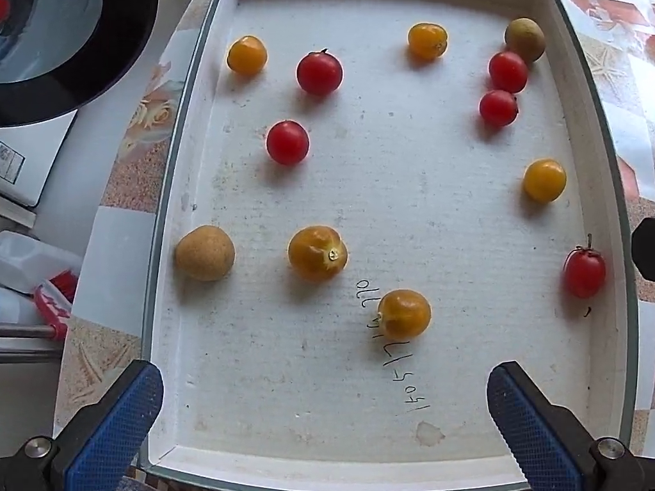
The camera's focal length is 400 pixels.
Q: Can you estimate how wide the tan round fruit @ (204, 253) actually is in millimetres? Return JSON.
A: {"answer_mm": 24}
Q: I'm about to grab the small shiny yellow cherry tomato @ (403, 310). How wide is it in millimetres? Return JSON.
A: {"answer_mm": 21}
Q: How wide do my fingers need to spread to hold the small orange-yellow tomato @ (318, 253) in millimetres? Return JSON.
A: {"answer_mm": 23}
